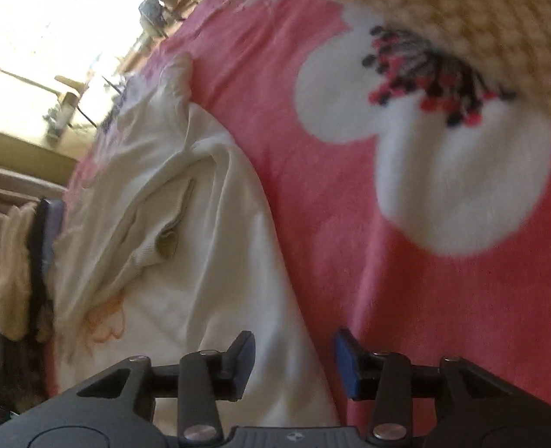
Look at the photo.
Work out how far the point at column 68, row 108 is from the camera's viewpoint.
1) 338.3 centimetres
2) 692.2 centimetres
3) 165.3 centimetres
3
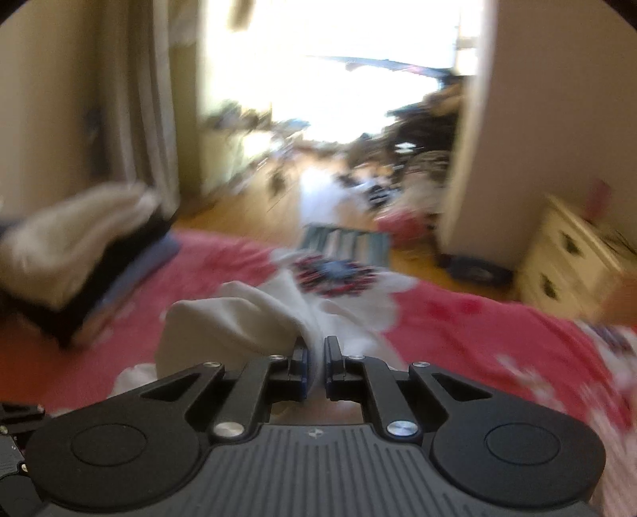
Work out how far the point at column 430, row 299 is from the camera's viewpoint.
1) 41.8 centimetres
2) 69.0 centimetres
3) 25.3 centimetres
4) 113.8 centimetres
1
